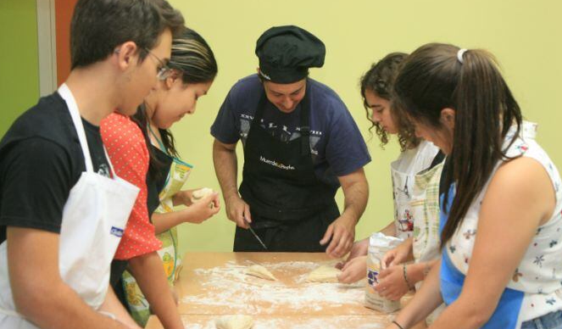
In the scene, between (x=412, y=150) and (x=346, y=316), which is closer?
(x=346, y=316)

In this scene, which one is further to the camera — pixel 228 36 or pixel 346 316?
pixel 228 36

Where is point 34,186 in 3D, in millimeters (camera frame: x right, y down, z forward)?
(-416, 37, 1043)

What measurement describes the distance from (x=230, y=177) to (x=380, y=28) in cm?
131

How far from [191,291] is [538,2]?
260 cm

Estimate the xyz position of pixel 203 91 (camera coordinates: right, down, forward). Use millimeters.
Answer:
(-246, -234, 1976)

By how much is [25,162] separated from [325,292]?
1.29 meters

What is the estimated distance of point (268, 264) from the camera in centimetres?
243

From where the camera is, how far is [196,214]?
2094mm

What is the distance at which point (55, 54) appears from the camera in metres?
4.30

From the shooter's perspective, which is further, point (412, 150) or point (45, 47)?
point (45, 47)

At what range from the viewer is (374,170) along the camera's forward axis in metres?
3.64

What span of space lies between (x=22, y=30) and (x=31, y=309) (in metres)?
3.64

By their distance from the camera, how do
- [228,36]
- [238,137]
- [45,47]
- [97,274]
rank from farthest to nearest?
1. [45,47]
2. [228,36]
3. [238,137]
4. [97,274]

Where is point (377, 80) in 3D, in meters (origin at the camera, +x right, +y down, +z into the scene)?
(0.35, -0.30, 2.26)

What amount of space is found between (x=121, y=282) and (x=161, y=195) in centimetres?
31

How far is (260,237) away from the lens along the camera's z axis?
280 cm

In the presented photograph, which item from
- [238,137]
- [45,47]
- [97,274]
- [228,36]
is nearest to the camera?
[97,274]

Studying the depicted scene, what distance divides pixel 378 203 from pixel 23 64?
8.64 feet

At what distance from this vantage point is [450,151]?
1.46 m

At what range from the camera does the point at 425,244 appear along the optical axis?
1860 mm

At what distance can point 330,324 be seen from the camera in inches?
72.9

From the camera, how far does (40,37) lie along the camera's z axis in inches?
168
